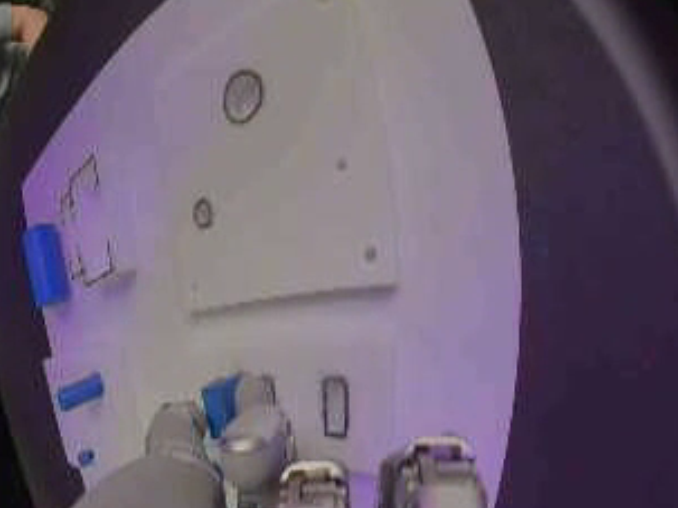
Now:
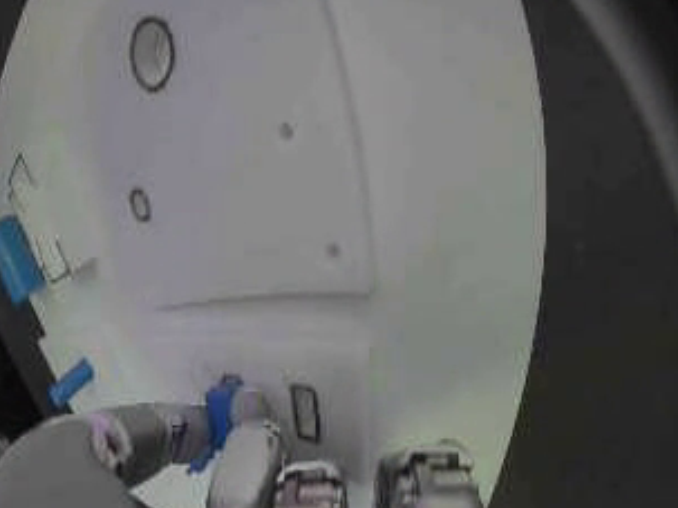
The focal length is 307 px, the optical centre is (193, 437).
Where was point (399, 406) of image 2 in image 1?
[416, 393]
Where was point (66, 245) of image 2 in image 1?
[117, 244]
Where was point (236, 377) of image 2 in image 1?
[267, 377]
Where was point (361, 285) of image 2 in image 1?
[390, 281]
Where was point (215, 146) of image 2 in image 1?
[284, 171]
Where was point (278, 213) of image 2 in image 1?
[328, 224]
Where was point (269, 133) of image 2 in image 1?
[328, 166]
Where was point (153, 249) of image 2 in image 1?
[207, 253]
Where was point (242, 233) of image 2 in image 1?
[296, 240]
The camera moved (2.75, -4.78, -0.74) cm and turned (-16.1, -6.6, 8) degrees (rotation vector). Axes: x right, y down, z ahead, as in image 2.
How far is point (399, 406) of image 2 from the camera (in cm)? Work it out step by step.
In image 1: (416, 393)
Lens distortion: too large to triangulate
Estimated depth ≈ 9.5 cm
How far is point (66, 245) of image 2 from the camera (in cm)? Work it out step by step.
In image 1: (117, 244)
Lens distortion: too large to triangulate
Estimated depth ≈ 15.7 cm
